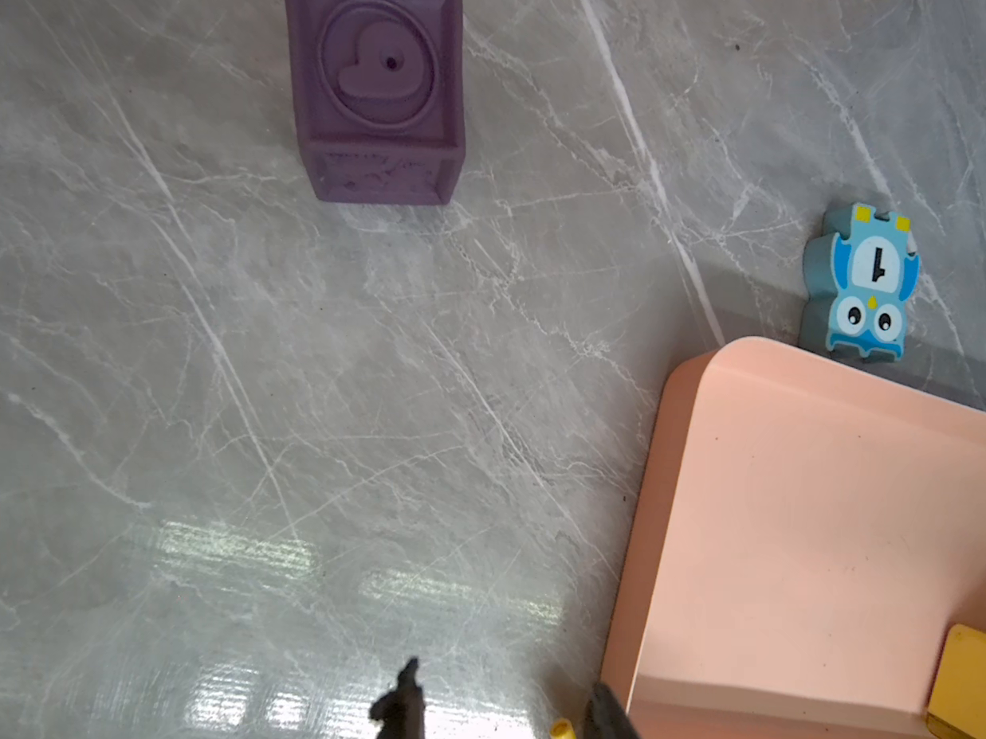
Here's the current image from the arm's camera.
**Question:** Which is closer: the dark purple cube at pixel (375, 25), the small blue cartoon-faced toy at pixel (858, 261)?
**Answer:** the dark purple cube

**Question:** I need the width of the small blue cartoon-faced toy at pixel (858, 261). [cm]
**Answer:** 5.6 cm

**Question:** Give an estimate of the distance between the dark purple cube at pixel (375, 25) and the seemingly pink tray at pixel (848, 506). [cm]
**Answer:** 30.4 cm

